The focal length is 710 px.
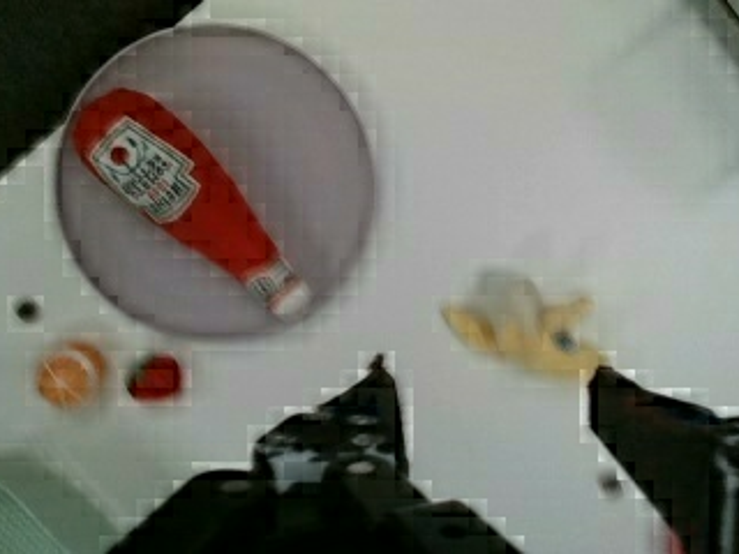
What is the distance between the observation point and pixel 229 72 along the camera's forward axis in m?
0.56

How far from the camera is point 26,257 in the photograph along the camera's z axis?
55.5 centimetres

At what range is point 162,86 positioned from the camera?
554 millimetres

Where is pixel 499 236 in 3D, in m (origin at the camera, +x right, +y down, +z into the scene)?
(0.106, -0.033, 0.580)

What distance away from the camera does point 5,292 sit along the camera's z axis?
0.55 metres

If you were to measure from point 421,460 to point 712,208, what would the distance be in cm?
31.5

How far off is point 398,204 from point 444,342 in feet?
0.39

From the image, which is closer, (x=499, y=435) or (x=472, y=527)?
(x=472, y=527)

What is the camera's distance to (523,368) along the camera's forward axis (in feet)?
1.91

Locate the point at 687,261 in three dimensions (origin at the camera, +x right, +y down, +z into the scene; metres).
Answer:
(0.260, -0.012, 0.590)

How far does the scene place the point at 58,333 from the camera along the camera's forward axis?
1.826 ft

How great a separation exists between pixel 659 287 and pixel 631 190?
0.08 metres

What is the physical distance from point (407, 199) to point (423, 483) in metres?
0.23

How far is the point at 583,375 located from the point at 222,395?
0.29 meters

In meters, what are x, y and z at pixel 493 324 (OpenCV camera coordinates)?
(0.100, 0.038, 0.580)

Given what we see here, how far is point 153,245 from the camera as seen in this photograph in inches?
22.16

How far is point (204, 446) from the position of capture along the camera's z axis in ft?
1.86

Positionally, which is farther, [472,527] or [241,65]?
[241,65]

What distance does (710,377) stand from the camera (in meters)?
0.59

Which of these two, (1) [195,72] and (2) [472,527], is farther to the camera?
(1) [195,72]

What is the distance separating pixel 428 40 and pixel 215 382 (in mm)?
323
